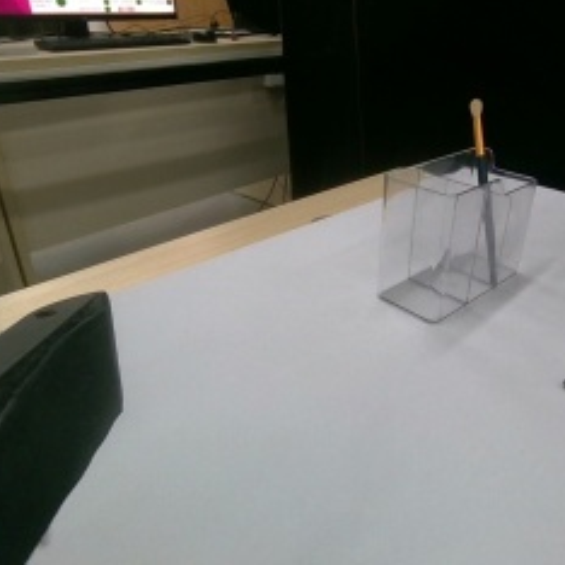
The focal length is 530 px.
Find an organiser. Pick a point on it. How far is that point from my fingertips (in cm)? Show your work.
Where the fingertips would meet: at (366, 310), depth ≈ 11.4 cm
Organiser: at (457, 233), depth ≈ 36.0 cm
Forward = object depth - fingertip depth = 36.0 - 11.4 = 24.6 cm
Right of the fingertips ≈ 8.3 cm
Down from the fingertips ≈ -3.7 cm
Straight-line distance = √(forward² + right² + down²) = √(24.6² + 8.3² + (-3.7)²) = 26.2 cm
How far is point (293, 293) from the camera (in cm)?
42.8
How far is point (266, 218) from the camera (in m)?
0.62
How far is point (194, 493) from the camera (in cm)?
25.5
